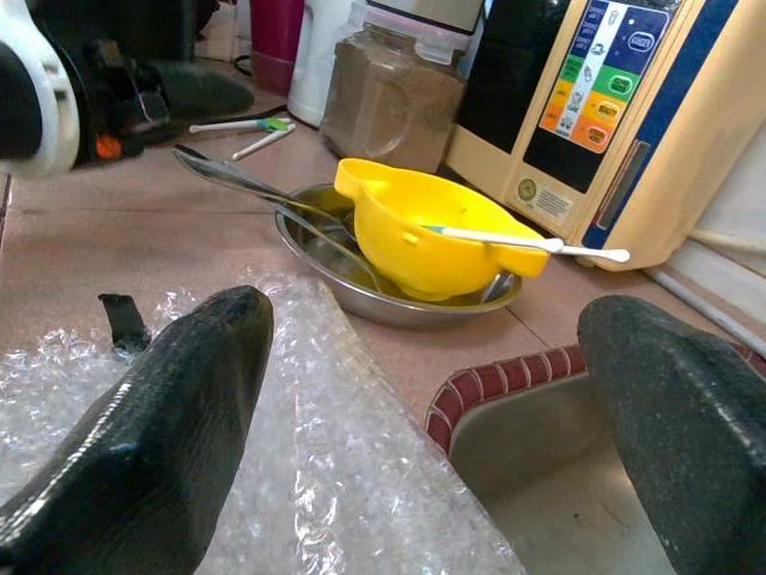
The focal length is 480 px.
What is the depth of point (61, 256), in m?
0.254
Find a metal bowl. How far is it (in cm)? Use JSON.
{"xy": [387, 306], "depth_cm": 25.7}
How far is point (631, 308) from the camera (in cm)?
8.8
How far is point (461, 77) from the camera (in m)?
0.460
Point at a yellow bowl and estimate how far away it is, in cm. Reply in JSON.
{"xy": [435, 266], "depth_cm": 27.0}
